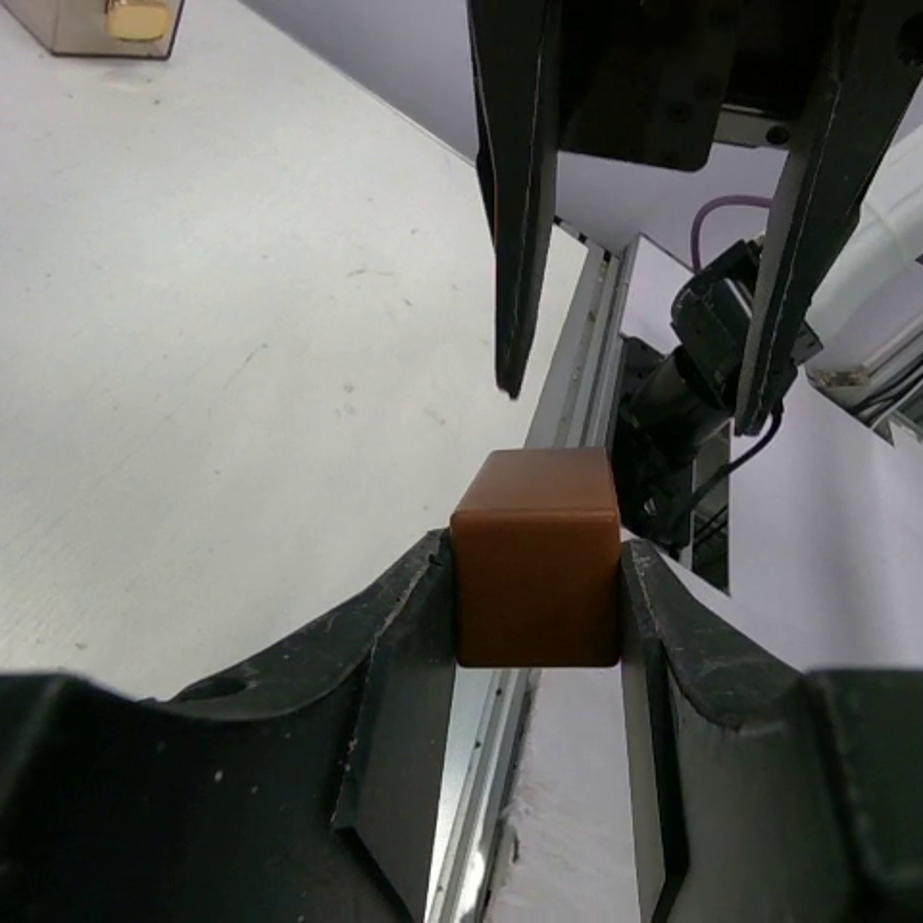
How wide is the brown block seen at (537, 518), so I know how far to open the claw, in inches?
The physical width of the brown block seen at (537, 518) comes out to 1.1 in.

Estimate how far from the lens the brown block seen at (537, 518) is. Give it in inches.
The z-distance from the camera to the brown block seen at (537, 518) is 5.2 in.

